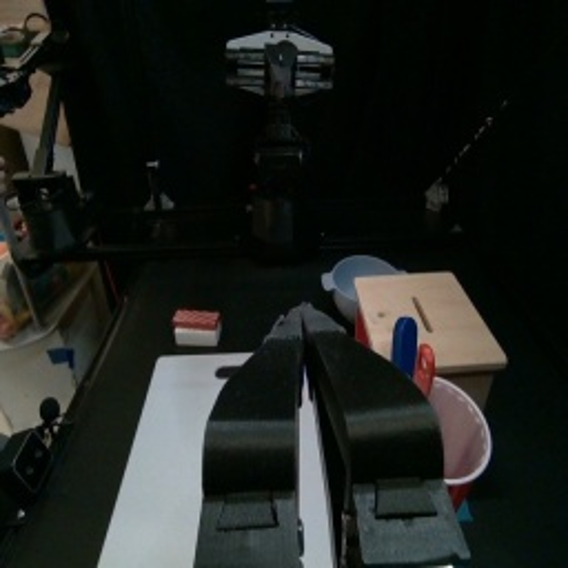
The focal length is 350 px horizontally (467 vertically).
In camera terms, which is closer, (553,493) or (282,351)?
(282,351)

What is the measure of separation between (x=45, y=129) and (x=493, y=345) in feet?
2.73

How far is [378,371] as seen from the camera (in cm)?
8.9

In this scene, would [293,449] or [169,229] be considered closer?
[293,449]

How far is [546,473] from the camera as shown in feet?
1.38

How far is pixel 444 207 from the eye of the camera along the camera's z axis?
0.92m

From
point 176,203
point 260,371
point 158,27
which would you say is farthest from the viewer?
point 176,203

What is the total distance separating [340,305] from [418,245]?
0.32 metres

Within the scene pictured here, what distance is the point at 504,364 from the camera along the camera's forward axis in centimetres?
40.1

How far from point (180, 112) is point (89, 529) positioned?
712 millimetres

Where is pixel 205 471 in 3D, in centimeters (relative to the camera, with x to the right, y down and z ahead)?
(-1.6, 2.8, 7.0)

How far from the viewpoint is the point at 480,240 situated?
79.3 cm

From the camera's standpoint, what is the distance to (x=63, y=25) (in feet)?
2.42

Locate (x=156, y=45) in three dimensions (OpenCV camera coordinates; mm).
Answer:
(-304, -420, 805)

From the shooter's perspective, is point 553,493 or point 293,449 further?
point 553,493

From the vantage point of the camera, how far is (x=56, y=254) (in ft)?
2.28

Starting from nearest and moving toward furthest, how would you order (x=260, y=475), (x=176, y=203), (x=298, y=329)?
(x=260, y=475) → (x=298, y=329) → (x=176, y=203)

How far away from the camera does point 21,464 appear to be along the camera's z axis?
1.259 feet

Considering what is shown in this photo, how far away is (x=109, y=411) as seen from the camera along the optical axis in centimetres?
49.0

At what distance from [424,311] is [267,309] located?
0.29 metres

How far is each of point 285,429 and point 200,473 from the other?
397 millimetres

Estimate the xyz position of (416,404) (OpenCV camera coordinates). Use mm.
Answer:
(28, 20, 75)

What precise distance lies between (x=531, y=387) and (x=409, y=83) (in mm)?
600
